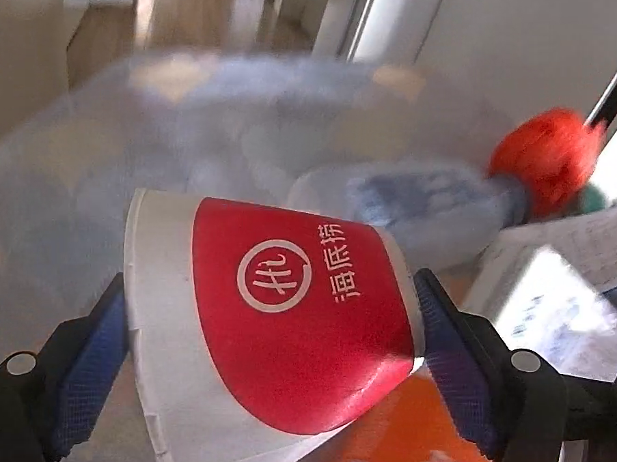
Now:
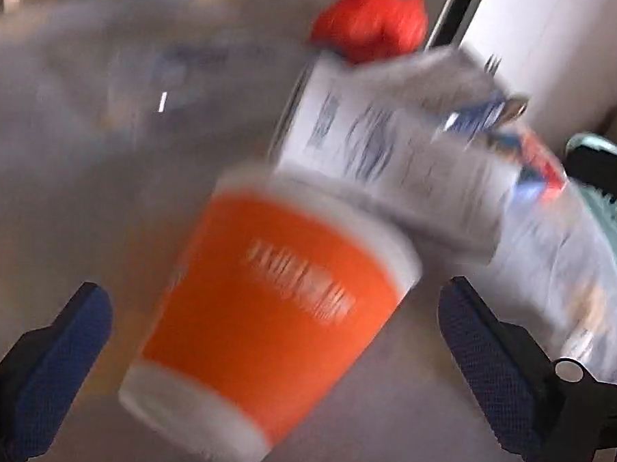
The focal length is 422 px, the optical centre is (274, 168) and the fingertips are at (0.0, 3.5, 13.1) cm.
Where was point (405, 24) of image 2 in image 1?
[586, 158]
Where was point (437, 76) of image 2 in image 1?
[616, 238]
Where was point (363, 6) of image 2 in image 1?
[549, 137]
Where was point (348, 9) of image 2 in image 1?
[534, 139]
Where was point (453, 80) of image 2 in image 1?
out of view
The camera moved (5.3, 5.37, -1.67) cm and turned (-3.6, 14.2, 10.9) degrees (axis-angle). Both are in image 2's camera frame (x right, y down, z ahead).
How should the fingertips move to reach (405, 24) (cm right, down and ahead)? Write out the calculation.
Same point in image 1: (586, 158)
Lens distortion: large, but it mostly cancels out here
Corrected for the turn = (586, 158) rotated by (3.6, -14.2, -10.9) degrees = (440, 92)
Shift in y = 92 - 24 = 68 px
Pixels from centre = 92 - 168 = -76 px
Depth = (focal length × move down - pixels from centre × move ahead) / shift = (422 × 5.37 - (-76) × (-1.67)) / 68 = (2266.14 - 126.92) / 68 = 2139.22 / 68 = 31.5 cm
Right of the camera ≈ 10.6 cm
Down from the camera ≈ -11.7 cm
From the fingertips = (right, down, depth) - fingertips = (10.6, -11.7, 31.5) - (0.0, 3.5, 13.1) = (10.6, -15.2, 18.4) cm
Between the fingers? no
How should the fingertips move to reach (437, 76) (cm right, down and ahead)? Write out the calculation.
Same point in image 1: (616, 238)
Lens distortion: too large to triangulate
Estimated depth ≈ 26.7 cm
Right of the camera ≈ 11.1 cm
Down from the camera ≈ -6.3 cm
From the fingertips = (right, down, depth) - fingertips = (11.1, -6.3, 26.7) - (0.0, 3.5, 13.1) = (11.1, -9.8, 13.6) cm
Between the fingers? no
